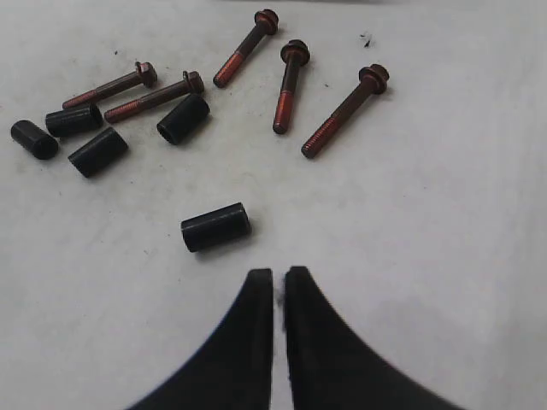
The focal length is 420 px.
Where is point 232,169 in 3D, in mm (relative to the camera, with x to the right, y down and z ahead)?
(-28, -11, 262)

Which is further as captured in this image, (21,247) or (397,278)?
(21,247)

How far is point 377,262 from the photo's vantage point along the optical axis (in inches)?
8.20

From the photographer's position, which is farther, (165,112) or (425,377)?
(165,112)

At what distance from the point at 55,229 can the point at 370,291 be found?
0.633ft

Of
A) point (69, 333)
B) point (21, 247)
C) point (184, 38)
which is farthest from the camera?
point (184, 38)

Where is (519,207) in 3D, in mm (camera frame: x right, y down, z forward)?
(121, 10, 211)

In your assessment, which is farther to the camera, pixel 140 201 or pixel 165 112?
pixel 165 112

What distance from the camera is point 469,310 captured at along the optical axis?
187 mm

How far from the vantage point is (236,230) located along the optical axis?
0.732 feet

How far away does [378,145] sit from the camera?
25.1cm

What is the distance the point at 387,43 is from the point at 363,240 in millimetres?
160

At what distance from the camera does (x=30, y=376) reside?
0.210 meters

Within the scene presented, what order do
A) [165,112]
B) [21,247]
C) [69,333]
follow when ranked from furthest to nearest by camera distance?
[165,112] > [21,247] > [69,333]

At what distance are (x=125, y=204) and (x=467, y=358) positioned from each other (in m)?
0.203

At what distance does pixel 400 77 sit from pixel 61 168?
0.239 m

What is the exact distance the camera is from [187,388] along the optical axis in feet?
0.235

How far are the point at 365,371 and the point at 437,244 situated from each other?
14.8cm

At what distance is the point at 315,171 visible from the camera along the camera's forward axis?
0.249 m

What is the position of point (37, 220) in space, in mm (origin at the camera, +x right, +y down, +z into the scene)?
(-153, 22, 270)

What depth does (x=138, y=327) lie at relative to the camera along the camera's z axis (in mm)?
213

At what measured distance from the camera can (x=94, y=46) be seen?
14.80 inches

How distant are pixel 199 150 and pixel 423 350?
0.579ft
